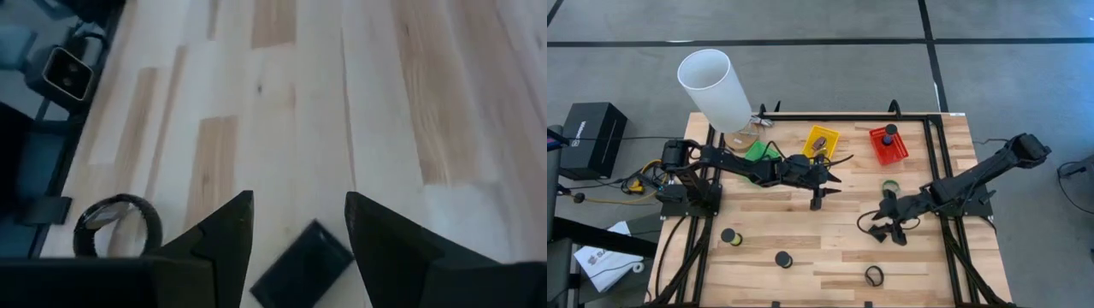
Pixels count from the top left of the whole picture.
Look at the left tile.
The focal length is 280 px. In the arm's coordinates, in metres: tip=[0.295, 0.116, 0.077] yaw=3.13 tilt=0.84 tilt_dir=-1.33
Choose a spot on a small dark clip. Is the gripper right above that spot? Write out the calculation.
Small dark clip: pixel (49, 210)
Spot straight below the gripper: (322, 234)
Offset right in the picture ≈ -0.247 m
Offset up in the picture ≈ 0.033 m
Picture right, in the arm's axes = (cos(yaw), sin(yaw)) = (cos(3.13), sin(3.13)) = (-1.000, 0.012)
Picture up, in the arm's axes = (-sin(yaw), cos(yaw)) = (-0.012, -1.000)
Move = offset right · picture right + offset up · picture up = -0.247 · (-1.000, 0.012) + 0.033 · (-0.012, -1.000) = (0.247, -0.036) m
Target = tip + move = (0.295, 0.116) + (0.247, -0.036) = (0.542, 0.080) m
Length of the move = √(0.247² + (-0.036)²) = 0.250 m
Lined up (within 0.02 m)? 0.250 ≥ 0.02, so no
